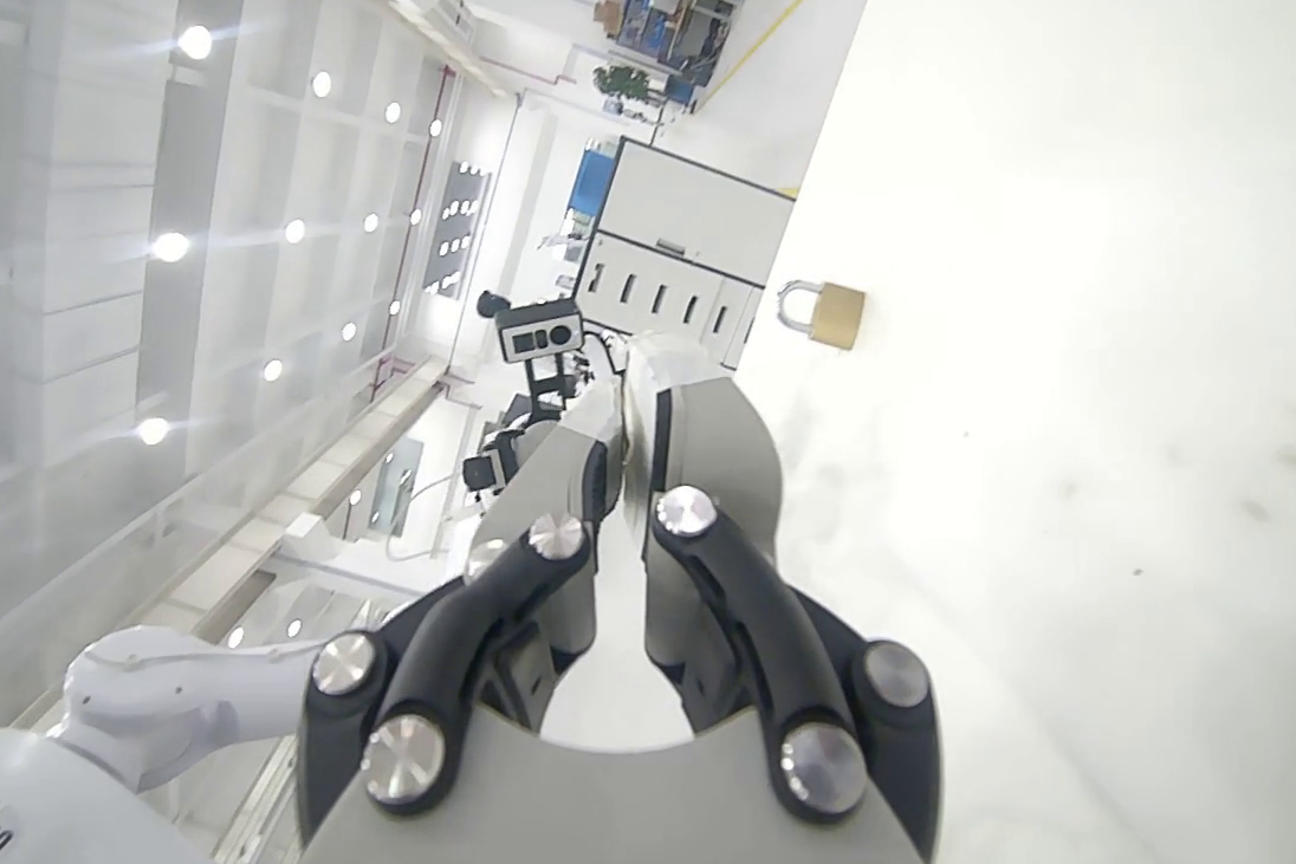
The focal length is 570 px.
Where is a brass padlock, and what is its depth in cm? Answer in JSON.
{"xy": [837, 307], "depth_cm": 41.3}
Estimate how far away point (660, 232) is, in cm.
276.3
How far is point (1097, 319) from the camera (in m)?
0.218
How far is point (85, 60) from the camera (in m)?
2.827
